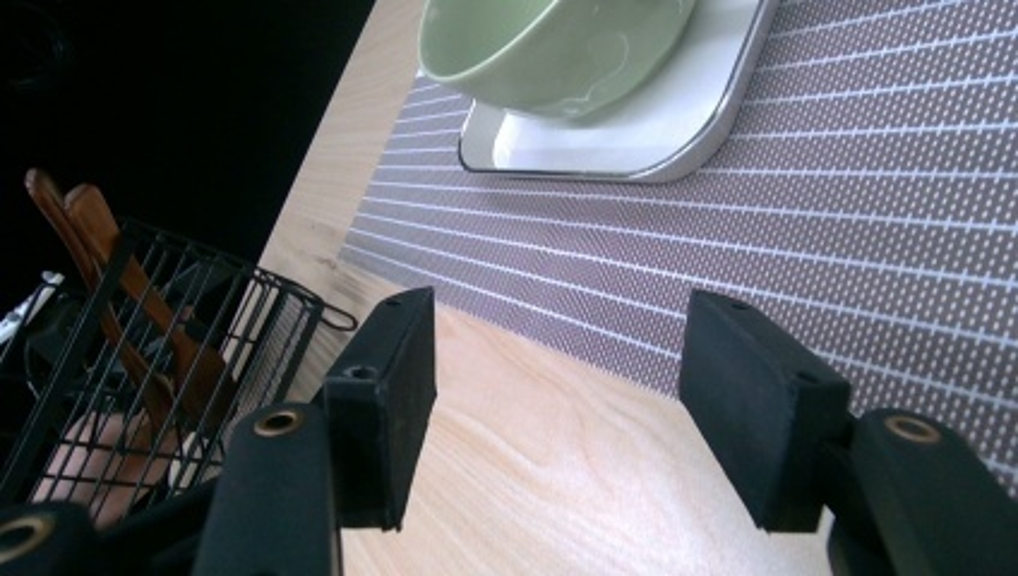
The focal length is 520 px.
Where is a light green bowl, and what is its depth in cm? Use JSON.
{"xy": [541, 56], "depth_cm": 17.0}
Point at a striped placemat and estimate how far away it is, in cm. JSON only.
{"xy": [843, 222], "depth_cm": 14.0}
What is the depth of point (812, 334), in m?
0.137
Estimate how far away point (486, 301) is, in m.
0.243
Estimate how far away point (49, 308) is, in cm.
36.0
